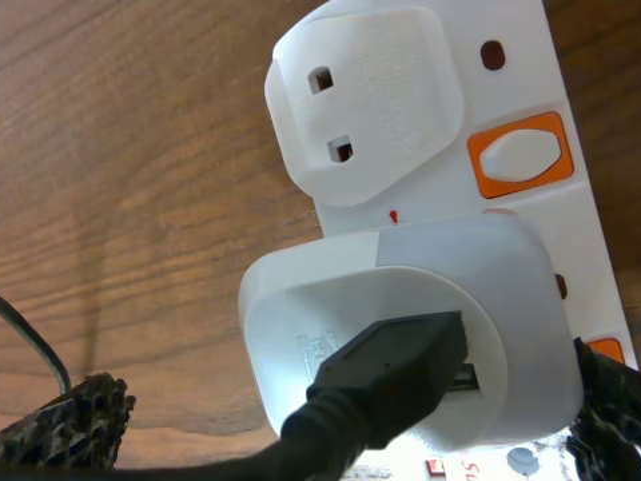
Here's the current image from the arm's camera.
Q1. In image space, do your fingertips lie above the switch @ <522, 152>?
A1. No.

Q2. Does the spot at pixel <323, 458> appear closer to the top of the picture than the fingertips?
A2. No.

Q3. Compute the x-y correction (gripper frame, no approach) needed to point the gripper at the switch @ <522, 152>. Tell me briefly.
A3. Shift 4.6 centimeters right and 4.8 centimeters up.

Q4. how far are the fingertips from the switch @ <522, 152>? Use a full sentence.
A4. The distance from the fingertips to the switch @ <522, 152> is 7.2 centimeters.

